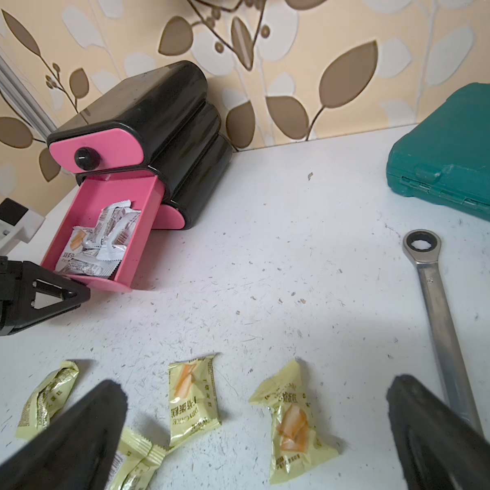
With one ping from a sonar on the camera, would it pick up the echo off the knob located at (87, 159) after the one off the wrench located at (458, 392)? yes
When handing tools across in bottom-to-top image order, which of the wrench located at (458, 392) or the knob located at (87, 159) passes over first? the wrench
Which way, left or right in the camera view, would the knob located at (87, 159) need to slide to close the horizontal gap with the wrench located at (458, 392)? right
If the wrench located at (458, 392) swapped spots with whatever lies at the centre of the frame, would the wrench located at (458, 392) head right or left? left
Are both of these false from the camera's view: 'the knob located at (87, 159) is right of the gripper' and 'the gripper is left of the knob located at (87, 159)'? yes
